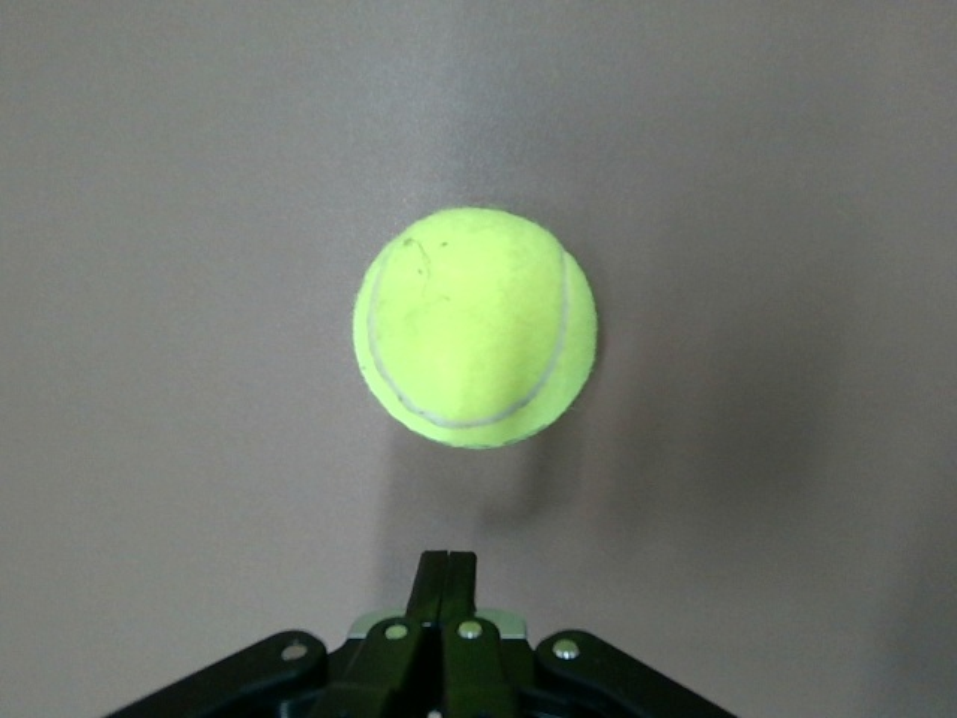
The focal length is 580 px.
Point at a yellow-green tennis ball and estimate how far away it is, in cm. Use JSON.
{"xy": [476, 322], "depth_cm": 14.8}
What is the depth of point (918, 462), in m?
0.19
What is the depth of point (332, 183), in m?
0.19
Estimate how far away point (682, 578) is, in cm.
19.9
